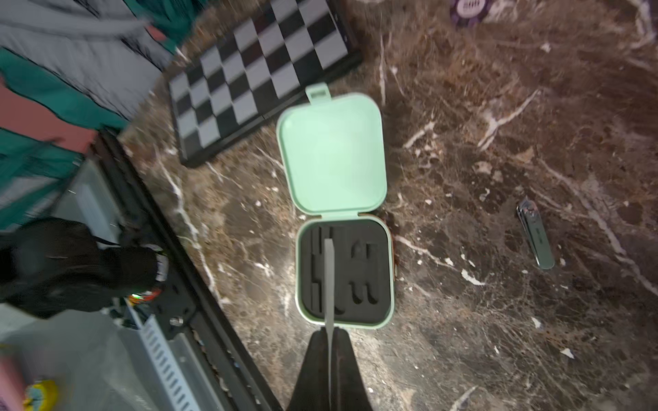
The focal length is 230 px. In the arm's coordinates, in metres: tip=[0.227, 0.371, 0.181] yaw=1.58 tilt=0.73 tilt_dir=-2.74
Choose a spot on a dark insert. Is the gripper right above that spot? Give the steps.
Dark insert: pixel (360, 237)
Going straight down, the gripper lands at: (375, 294)
Offset right in the image ~ -0.014 m
Offset up in the image ~ 0.054 m
Image right, in the arm's axes = (cos(yaw), sin(yaw)) = (cos(1.58), sin(1.58)) = (-0.009, 1.000)
Image up, in the arm's axes = (-sin(yaw), cos(yaw)) = (-1.000, -0.009)
Move = offset right * image right + offset up * image up = -0.014 * (-0.009, 1.000) + 0.054 * (-1.000, -0.009) = (-0.054, -0.014) m
New position = tip + move = (0.227, 0.371) + (-0.054, -0.014) = (0.173, 0.357) m
Length of the move = sqrt((-0.054)**2 + (-0.014)**2) = 0.056 m
Lined up (within 0.02 m)? 0.056 >= 0.02, so no
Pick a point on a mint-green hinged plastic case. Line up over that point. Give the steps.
Mint-green hinged plastic case: pixel (330, 136)
Going straight down, the gripper lands at: (375, 294)
Offset right in the image ~ -0.030 m
Offset up in the image ~ 0.140 m
Image right, in the arm's axes = (cos(yaw), sin(yaw)) = (cos(1.58), sin(1.58)) = (-0.009, 1.000)
Image up, in the arm's axes = (-sin(yaw), cos(yaw)) = (-1.000, -0.009)
Move = offset right * image right + offset up * image up = -0.030 * (-0.009, 1.000) + 0.140 * (-1.000, -0.009) = (-0.140, -0.031) m
New position = tip + move = (0.227, 0.371) + (-0.140, -0.031) = (0.087, 0.340) m
Length of the move = sqrt((-0.140)**2 + (-0.031)**2) = 0.143 m
Lined up before moving (within 0.02 m)? 0.143 >= 0.02, so no
